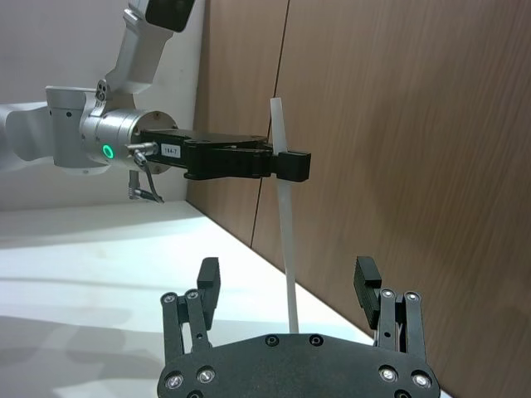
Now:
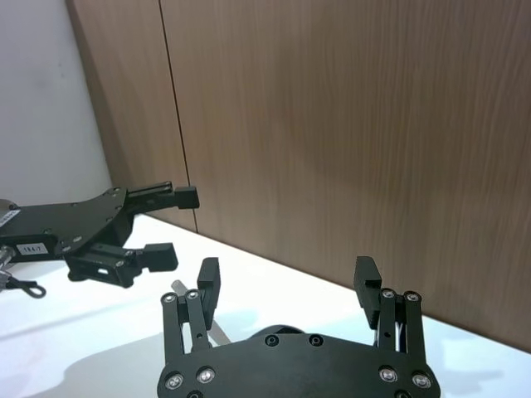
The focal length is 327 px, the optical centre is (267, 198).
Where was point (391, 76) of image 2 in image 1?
[489, 151]
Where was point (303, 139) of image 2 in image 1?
[381, 188]
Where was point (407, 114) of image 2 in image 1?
[497, 191]
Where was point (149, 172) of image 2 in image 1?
[224, 181]
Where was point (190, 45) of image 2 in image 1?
[299, 79]
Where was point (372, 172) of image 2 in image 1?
[444, 239]
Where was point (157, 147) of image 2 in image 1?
hidden
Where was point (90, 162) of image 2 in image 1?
hidden
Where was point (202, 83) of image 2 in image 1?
[299, 114]
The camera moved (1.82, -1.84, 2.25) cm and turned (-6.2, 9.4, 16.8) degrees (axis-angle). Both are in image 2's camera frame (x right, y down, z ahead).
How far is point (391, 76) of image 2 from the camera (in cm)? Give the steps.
Match in image 1: (489, 151)
Lens distortion: small
With the camera's turn undone = (489, 151) rotated by (6.2, -9.4, -16.8) degrees = (398, 69)
Disparity in x = 398 − 391 = 7 px, too small to triangulate
Estimated depth ≈ 36.8 cm
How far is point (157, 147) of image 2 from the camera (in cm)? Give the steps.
Match in image 1: hidden, so can't triangulate
Estimated depth ≈ 72.3 cm
